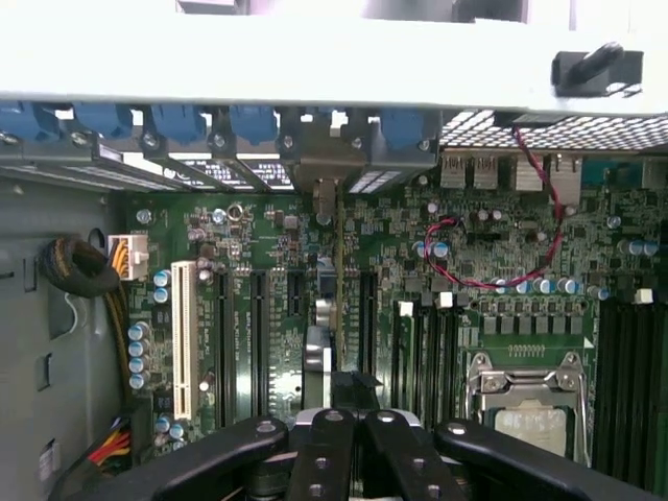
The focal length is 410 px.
| greater camera distance (pixel (490, 48), pixel (176, 336)) | Pixel (176, 336). |
| pixel (176, 336) ↔ pixel (488, 259) distance | 18.1 cm. |
| pixel (587, 265) z distance from camera | 24.0 cm. |
| closer to viewer pixel (264, 97) vs pixel (488, 259) | Pixel (264, 97). |
| 3D distance between pixel (264, 97) and pixel (452, 192) | 17.1 cm. |
| distance pixel (555, 157) to pixel (587, 265) | 7.6 cm. |
| measured depth of pixel (452, 192) | 23.1 cm. |
